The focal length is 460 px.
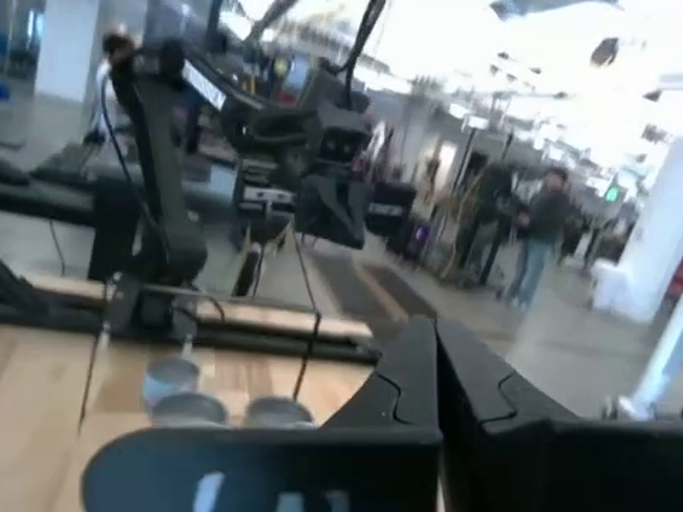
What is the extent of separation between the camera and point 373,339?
905 mm

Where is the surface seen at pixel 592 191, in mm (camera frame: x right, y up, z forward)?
(2782, 718, 4913)

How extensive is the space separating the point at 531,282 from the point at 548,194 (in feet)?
3.30

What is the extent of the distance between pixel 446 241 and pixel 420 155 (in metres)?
1.00

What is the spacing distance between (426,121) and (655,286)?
2950 mm

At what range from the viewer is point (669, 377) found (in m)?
3.01

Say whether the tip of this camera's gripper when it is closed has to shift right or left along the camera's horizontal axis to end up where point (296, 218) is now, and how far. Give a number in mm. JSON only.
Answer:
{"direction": "left", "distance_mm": 63}

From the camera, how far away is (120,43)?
67.6 centimetres

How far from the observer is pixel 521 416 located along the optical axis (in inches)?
2.36

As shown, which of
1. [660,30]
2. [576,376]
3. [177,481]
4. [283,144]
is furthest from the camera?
[660,30]

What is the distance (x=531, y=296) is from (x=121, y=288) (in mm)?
4951

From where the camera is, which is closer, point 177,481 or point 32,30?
point 177,481

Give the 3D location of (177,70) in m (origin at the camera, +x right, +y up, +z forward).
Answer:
(-0.221, 0.252, 0.646)

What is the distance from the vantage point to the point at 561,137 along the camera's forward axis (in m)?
4.88

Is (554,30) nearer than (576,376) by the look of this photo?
No

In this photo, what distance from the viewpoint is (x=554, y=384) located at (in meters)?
3.26

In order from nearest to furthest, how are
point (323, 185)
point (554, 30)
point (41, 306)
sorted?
point (323, 185)
point (41, 306)
point (554, 30)

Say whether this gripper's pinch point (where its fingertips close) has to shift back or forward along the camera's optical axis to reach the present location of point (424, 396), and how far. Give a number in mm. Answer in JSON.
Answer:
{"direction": "back", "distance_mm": 40}

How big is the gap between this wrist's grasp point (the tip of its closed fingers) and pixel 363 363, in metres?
0.74

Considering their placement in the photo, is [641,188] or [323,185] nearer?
[323,185]

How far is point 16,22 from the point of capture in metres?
4.40

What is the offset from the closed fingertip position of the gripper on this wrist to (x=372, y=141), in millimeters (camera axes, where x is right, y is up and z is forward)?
(13, 138, 373)

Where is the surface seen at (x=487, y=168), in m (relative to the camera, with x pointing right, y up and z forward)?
(1.632, 0.977, 5.065)

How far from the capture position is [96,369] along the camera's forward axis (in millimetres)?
608

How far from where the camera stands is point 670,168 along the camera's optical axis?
4.36m

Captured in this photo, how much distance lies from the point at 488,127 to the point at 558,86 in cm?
83.0

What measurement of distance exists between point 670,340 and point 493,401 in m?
3.74
